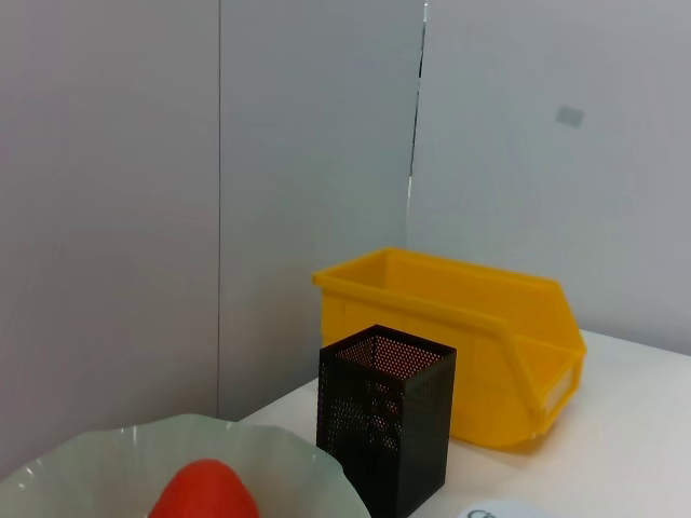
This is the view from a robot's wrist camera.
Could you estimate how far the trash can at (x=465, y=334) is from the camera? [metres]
That's 0.52 metres.
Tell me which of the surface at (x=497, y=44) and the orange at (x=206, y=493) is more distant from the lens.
The surface at (x=497, y=44) is further.
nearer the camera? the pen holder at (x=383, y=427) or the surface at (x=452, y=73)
The pen holder at (x=383, y=427) is nearer the lens.
